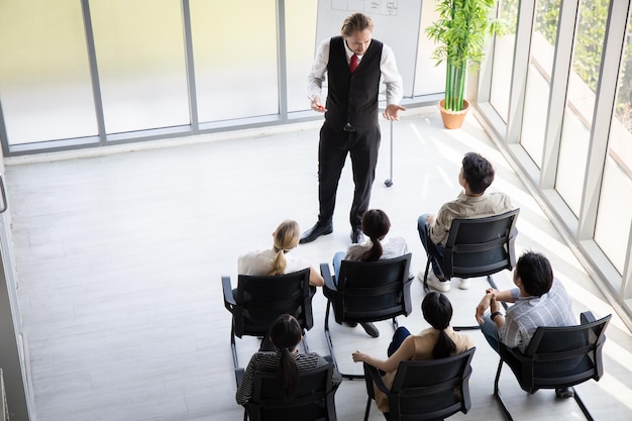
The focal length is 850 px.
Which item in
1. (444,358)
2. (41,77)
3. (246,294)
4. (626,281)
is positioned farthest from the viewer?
(41,77)

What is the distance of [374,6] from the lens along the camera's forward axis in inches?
305

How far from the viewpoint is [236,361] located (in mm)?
5543

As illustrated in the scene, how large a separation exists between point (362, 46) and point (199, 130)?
2.87 metres

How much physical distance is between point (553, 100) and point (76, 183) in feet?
14.1

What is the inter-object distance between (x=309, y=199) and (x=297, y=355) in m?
3.22

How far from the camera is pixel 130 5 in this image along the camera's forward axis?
7867mm

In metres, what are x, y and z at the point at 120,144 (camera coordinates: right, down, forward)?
(-1.93, -0.65, 8.34)

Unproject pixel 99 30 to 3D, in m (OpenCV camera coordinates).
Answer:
(-2.02, -1.68, 7.89)

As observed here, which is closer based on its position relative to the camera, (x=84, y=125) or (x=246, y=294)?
(x=246, y=294)

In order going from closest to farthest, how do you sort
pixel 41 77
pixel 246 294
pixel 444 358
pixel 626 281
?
pixel 444 358 → pixel 246 294 → pixel 626 281 → pixel 41 77

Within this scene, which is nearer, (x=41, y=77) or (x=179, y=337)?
(x=179, y=337)

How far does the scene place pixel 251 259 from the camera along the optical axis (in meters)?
5.12

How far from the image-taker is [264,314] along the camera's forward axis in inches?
202

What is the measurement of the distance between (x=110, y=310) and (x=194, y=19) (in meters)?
3.26

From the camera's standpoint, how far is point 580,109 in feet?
22.5

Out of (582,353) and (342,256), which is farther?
(342,256)

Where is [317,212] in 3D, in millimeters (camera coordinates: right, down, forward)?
(13, 17, 7285)

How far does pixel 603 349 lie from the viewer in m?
5.71

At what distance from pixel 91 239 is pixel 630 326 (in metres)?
4.20

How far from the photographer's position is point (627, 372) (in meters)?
5.49

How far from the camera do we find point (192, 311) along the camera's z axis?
6.07 meters

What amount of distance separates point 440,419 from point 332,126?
264 cm
